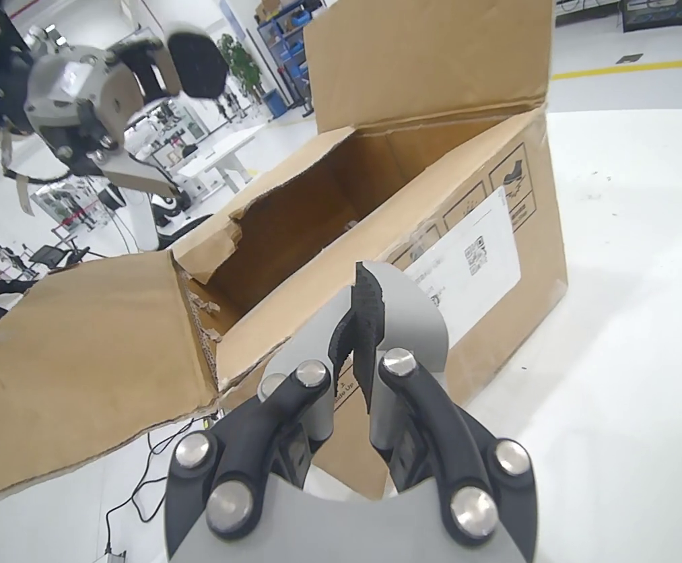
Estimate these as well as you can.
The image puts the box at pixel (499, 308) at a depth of 0.223m.
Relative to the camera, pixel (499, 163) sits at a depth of 0.181m.
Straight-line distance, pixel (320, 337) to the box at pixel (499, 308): 0.169m.
